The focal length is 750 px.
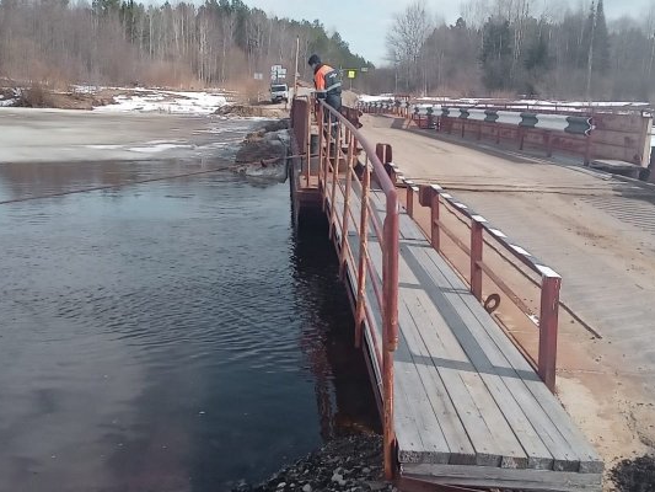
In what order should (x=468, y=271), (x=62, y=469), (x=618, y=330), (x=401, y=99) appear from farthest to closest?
(x=401, y=99) → (x=468, y=271) → (x=618, y=330) → (x=62, y=469)

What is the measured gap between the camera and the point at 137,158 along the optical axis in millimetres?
23806

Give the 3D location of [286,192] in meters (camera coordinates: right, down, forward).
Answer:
(-0.94, -1.24, 17.27)

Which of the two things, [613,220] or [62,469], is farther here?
[613,220]

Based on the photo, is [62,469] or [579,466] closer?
[579,466]

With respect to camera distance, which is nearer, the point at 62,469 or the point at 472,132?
the point at 62,469

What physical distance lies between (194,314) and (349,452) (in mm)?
3536

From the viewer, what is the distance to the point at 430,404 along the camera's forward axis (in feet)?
13.0

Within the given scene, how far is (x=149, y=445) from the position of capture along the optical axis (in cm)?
520

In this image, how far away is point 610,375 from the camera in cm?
507

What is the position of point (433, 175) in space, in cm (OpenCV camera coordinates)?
(179, -120, 1262)

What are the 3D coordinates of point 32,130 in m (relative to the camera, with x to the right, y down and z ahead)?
(-13.35, -5.20, 34.04)

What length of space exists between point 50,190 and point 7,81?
5889cm

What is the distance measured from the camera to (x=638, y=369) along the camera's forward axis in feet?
16.9

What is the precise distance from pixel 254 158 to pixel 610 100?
39.6 meters

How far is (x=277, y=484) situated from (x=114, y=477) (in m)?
1.06

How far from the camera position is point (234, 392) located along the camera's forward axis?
6.07 metres

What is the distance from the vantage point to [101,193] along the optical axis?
15765 millimetres

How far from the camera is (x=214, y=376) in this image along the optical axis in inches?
252

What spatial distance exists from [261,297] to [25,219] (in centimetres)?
599

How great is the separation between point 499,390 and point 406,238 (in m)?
3.69

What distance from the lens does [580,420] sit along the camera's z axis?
444 cm

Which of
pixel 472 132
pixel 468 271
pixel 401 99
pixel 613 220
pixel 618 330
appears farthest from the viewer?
pixel 401 99
